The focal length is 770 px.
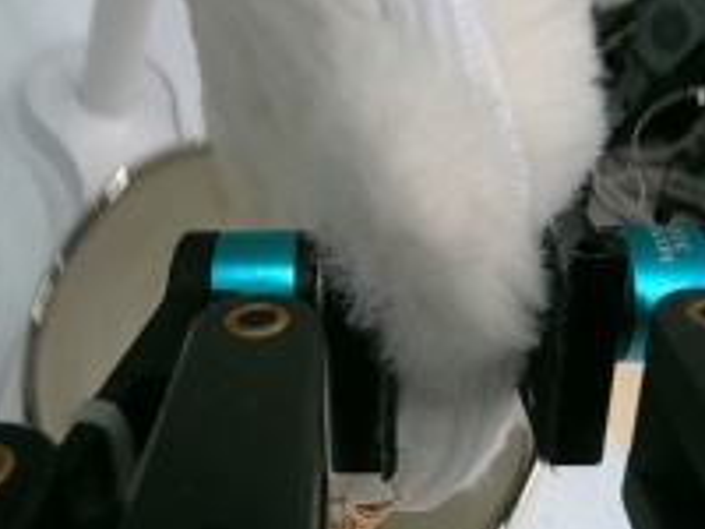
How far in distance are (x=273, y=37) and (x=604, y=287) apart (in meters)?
0.051

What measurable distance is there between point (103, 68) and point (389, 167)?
0.219m

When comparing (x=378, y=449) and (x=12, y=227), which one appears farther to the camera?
(x=12, y=227)

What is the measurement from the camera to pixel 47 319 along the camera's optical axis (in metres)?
0.186

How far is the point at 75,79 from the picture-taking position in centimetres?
29.9

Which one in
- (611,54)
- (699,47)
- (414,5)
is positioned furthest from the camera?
(611,54)

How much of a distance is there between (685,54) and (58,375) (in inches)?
54.16

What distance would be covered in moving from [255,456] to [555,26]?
2.68 inches

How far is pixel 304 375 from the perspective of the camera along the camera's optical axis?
6.8cm

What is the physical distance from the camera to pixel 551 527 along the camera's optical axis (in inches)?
11.26

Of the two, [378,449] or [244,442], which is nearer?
[244,442]

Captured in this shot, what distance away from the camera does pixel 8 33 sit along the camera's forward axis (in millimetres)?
315

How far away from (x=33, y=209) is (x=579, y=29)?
9.05 inches

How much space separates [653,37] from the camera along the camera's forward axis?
1369 mm

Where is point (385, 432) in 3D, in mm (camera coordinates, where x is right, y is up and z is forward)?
(4, -21, 97)

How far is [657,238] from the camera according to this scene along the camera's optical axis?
0.292 feet

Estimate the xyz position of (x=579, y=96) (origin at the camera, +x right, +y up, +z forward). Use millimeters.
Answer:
(30, 22, 98)

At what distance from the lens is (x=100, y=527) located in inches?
2.54

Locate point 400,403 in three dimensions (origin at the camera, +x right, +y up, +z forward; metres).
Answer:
(0.006, -0.017, 0.097)

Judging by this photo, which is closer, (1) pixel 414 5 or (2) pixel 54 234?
(1) pixel 414 5

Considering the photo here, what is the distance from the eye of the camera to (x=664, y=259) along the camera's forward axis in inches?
3.40

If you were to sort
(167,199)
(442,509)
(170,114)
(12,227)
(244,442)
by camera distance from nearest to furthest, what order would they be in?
(244,442), (442,509), (167,199), (12,227), (170,114)

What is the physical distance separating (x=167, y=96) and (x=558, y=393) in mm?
255
